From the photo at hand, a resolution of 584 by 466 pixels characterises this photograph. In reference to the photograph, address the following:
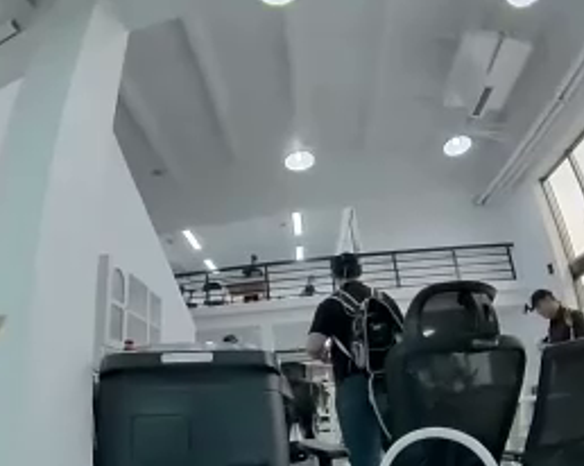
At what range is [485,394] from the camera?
2.642 ft

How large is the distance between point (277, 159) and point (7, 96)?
4.97 m

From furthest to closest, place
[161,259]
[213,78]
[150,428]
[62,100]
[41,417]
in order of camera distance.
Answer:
[213,78]
[161,259]
[62,100]
[150,428]
[41,417]

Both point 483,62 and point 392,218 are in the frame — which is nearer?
point 483,62

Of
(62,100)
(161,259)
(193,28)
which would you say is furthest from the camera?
(193,28)

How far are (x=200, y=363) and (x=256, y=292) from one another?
5.38 m

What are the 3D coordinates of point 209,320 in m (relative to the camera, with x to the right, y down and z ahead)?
(-1.385, 1.444, 5.525)

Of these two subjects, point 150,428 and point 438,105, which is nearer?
point 150,428

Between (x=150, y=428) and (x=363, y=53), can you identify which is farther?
(x=363, y=53)

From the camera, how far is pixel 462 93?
4855mm

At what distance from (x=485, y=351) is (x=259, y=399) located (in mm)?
610

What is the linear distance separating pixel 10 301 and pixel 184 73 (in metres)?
5.03

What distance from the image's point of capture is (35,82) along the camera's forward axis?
2.804 ft

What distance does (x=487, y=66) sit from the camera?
438.9 cm

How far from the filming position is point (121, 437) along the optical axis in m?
0.67

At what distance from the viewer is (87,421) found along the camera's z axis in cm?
61.6

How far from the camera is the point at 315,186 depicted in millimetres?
6311

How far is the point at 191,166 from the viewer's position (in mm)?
6253

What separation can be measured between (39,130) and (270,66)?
185.15 inches

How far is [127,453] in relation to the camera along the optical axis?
25.52 inches

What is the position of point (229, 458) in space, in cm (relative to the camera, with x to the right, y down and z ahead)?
(-13.9, 55.0, 70.6)

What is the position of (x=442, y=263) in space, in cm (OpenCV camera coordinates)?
(267.3, 44.6, 604.6)

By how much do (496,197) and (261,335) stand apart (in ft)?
16.49
